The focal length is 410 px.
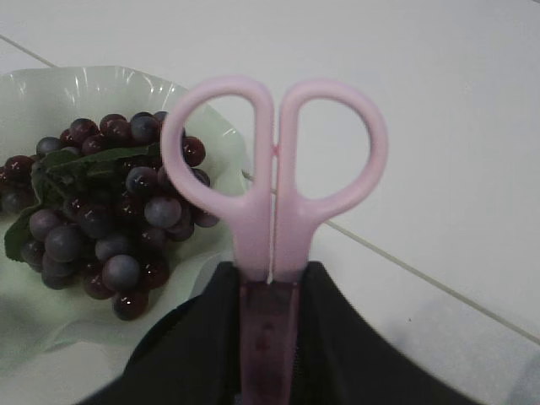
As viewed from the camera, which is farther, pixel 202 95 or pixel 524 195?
pixel 524 195

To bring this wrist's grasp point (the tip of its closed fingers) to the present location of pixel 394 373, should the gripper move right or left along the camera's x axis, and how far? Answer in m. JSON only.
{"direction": "right", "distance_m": 0.021}

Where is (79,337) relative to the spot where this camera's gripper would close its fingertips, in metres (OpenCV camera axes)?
(-0.096, 0.051, 0.091)

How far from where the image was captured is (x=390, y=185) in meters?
0.34

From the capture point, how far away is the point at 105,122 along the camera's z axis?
0.29 metres

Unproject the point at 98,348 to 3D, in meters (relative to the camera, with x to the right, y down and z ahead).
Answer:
(-0.098, 0.092, 0.235)

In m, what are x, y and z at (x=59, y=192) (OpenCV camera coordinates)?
(-0.127, 0.004, 0.250)

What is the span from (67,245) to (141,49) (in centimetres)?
27.1

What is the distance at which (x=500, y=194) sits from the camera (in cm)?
35.2

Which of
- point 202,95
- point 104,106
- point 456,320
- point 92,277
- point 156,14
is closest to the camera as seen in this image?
point 202,95

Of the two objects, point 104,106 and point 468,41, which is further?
point 468,41

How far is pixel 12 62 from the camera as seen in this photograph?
393 millimetres

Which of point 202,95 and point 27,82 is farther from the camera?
point 27,82

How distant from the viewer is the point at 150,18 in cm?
46.6

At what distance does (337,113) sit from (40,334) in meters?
0.29

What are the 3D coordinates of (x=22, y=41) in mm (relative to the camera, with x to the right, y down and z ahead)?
(-248, -144, 415)

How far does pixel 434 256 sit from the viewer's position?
0.30 meters

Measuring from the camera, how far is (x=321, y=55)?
0.46m

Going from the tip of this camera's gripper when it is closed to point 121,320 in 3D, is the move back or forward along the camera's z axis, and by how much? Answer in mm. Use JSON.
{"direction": "forward", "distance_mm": 105}

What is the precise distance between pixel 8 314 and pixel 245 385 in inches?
7.39

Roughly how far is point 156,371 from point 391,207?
0.937ft

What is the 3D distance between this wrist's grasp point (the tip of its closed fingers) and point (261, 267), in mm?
13

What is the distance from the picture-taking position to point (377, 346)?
2.99 inches

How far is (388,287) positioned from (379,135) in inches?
8.22

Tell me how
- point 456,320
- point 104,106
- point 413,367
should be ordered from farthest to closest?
point 104,106 > point 456,320 > point 413,367

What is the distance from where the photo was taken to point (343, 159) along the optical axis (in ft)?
1.17

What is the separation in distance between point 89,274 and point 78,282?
0.03m
